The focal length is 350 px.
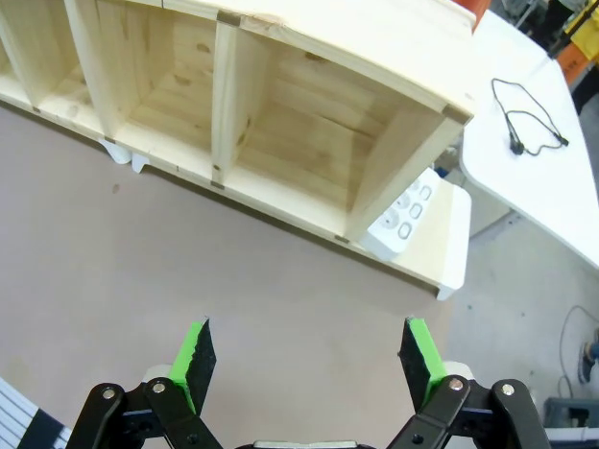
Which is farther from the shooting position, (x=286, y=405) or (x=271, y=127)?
(x=271, y=127)

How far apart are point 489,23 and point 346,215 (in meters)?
1.358

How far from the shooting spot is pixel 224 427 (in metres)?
0.401

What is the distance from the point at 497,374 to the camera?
1.483 meters

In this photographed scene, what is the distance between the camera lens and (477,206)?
1.769m

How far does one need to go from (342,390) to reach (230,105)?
0.399 meters

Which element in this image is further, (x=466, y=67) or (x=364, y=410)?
(x=364, y=410)

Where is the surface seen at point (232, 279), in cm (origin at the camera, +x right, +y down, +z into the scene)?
(-9.6, 7.9, 48.9)

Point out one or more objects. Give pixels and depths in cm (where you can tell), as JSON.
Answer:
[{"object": "cable", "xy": [516, 145]}, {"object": "small white power strip", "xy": [405, 216], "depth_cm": 49.2}, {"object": "separate smooth white table", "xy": [559, 204], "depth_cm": 78.4}]

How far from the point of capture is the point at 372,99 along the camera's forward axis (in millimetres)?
480

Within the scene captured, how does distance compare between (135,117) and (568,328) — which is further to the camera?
(568,328)

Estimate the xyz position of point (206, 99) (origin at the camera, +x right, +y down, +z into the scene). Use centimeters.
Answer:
(-14.8, -20.2, 52.3)

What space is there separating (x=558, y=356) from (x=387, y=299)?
1.964m

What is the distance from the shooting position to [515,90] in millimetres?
971

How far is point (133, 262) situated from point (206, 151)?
0.193 meters

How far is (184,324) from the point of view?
1.466ft

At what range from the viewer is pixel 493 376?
4.839 feet

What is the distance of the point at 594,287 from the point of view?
1.976 meters
